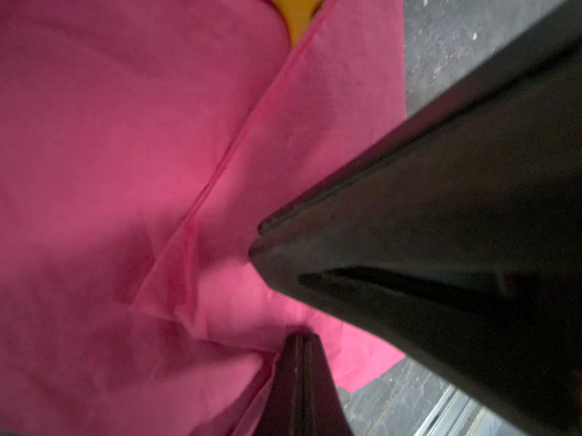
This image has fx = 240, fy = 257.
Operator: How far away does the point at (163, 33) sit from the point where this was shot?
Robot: Depth: 0.061 metres.
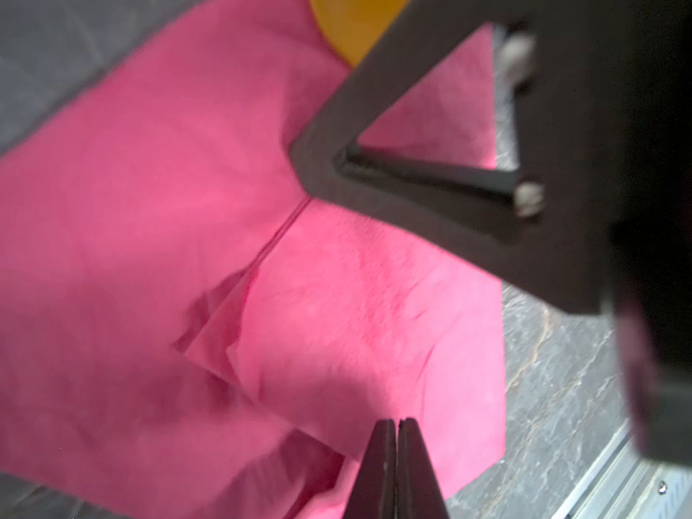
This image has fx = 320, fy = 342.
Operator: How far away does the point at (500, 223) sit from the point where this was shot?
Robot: Depth: 0.067 metres.
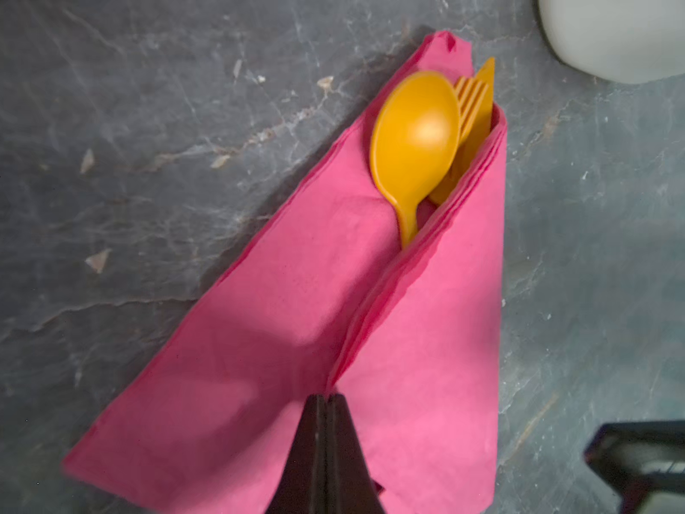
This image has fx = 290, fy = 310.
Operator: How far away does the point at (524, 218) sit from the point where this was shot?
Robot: Depth: 0.174 metres.
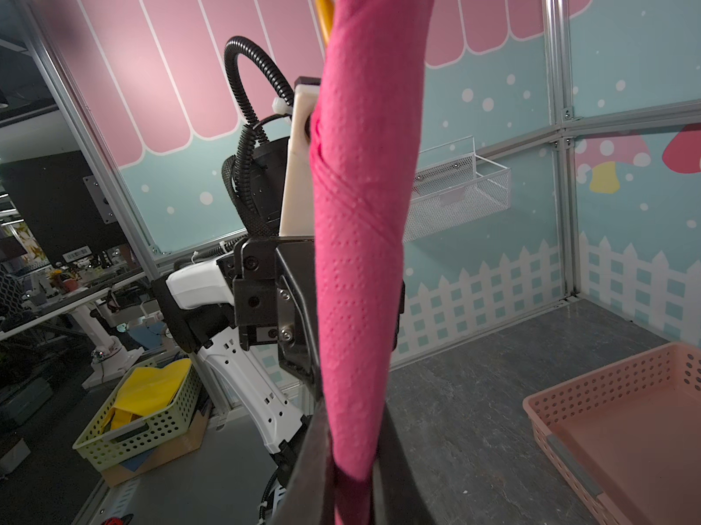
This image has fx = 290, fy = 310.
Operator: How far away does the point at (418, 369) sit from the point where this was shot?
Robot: Depth: 0.741 metres.
